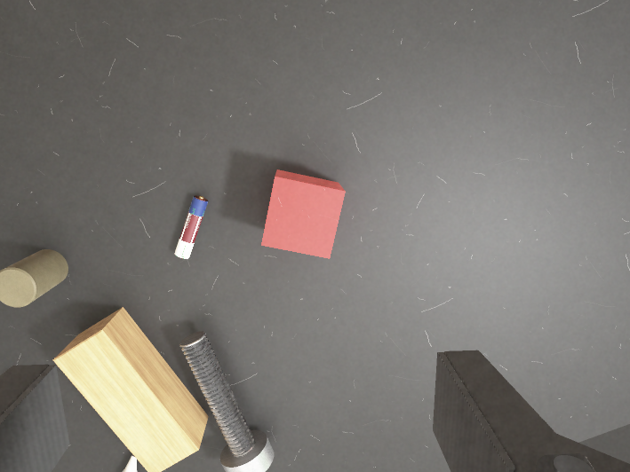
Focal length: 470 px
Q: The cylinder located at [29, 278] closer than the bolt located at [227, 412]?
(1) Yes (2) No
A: 1
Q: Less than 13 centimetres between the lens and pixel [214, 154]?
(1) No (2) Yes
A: 1
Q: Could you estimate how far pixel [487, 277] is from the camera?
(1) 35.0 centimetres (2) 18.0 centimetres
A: 1
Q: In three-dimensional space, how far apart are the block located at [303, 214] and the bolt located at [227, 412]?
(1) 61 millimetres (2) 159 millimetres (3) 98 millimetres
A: 2
